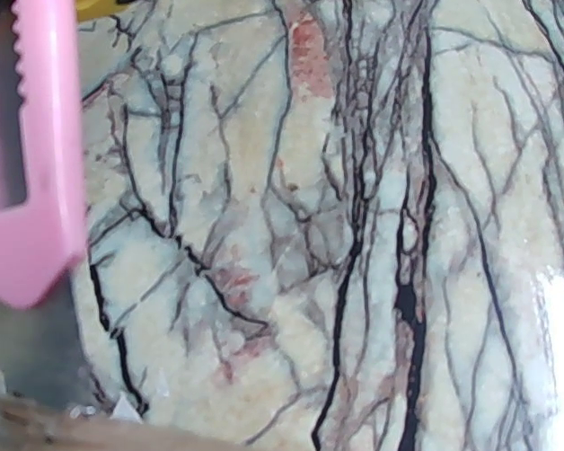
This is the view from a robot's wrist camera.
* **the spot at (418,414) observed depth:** 242 mm
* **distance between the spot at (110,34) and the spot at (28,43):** 278 mm
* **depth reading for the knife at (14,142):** 98 mm
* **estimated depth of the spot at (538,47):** 320 mm
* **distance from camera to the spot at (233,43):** 337 mm
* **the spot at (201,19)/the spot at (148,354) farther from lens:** The spot at (201,19)
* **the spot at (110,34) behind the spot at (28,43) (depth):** 256 mm
